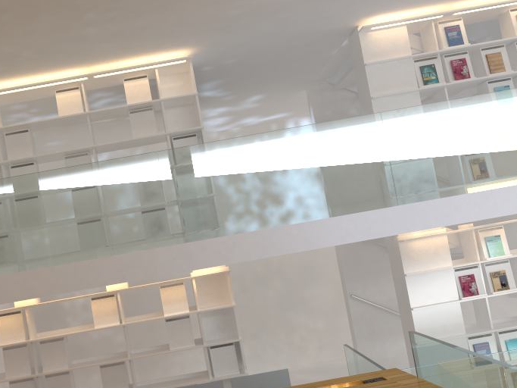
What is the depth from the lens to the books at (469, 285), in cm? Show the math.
Edges: (466, 274), (470, 296)
Actual size across the view ≈ 21.1 cm
Apparent size = sqrt((470 - 466)^2 + (296 - 274)^2) = 22 px
Focal length ≈ 670 px
Distance = focal length * actual size / apparent size = 670 * 21.1 / 22 = 642.6 cm
